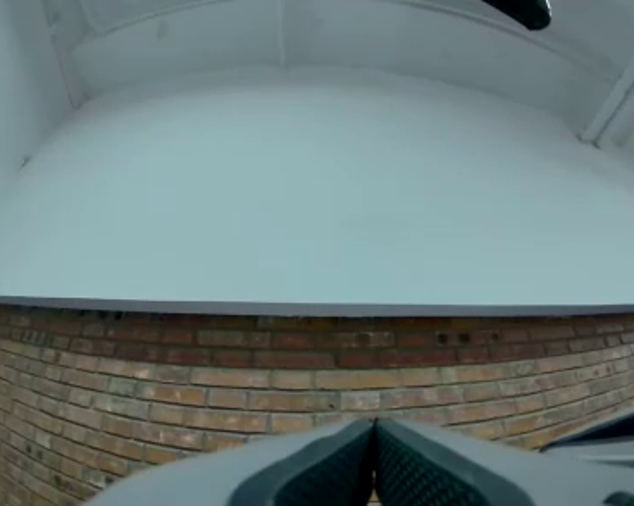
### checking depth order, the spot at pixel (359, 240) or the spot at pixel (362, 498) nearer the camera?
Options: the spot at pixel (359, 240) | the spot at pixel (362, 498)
the spot at pixel (362, 498)

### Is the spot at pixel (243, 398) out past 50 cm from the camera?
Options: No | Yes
Yes

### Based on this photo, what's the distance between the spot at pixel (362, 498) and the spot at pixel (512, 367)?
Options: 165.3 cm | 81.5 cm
81.5 cm

